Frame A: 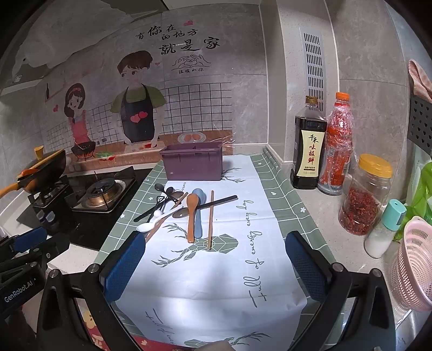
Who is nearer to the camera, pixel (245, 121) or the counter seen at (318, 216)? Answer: The counter seen at (318, 216)
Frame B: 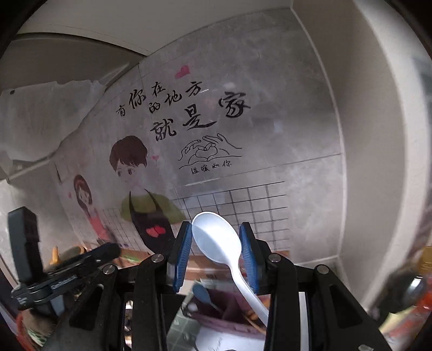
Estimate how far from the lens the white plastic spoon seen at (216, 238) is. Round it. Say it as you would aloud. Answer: Thirteen centimetres
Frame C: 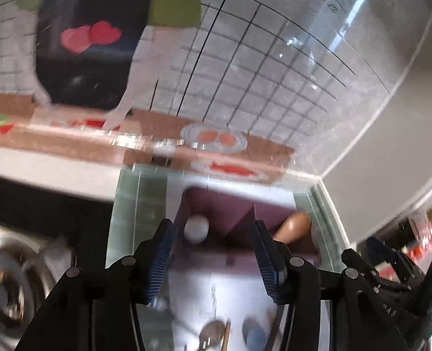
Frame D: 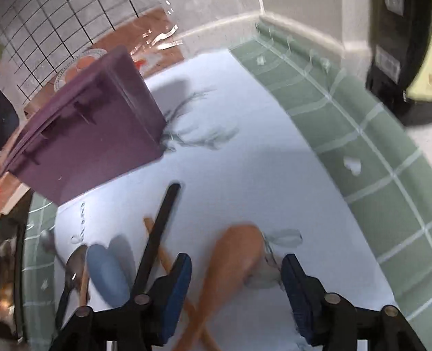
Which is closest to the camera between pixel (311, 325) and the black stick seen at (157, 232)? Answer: Pixel (311, 325)
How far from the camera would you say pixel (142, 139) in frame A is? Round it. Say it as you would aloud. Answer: Sixty-six centimetres
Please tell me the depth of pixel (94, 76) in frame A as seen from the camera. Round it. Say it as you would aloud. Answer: Fifty centimetres
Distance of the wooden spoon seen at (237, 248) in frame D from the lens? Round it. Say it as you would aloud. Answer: Eleven centimetres
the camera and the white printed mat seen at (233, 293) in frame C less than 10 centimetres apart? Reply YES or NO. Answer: NO
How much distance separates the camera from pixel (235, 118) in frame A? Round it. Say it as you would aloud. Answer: Sixty-two centimetres
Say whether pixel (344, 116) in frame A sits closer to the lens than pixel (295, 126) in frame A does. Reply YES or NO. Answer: YES
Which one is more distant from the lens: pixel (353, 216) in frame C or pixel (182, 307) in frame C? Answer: Pixel (353, 216) in frame C
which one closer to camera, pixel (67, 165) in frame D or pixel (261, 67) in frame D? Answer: Pixel (67, 165) in frame D
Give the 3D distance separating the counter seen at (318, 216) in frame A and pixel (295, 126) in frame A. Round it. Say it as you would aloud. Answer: Twenty-seven centimetres
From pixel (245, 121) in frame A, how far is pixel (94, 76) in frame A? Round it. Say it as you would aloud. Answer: Seventy-five centimetres
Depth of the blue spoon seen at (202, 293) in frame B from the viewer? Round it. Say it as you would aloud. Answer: Thirty-four centimetres
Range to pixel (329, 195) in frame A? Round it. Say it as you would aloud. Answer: Forty centimetres
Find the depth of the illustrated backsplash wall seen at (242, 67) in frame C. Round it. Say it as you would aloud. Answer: Twenty-three centimetres
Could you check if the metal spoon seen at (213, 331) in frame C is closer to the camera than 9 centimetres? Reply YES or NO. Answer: NO
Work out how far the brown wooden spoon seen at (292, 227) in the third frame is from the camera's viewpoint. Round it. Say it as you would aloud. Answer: Twenty-six centimetres
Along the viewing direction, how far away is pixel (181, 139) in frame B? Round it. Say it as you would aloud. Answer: Thirty-six centimetres
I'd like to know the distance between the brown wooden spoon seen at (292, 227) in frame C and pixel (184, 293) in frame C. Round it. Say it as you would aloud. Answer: Eighteen centimetres
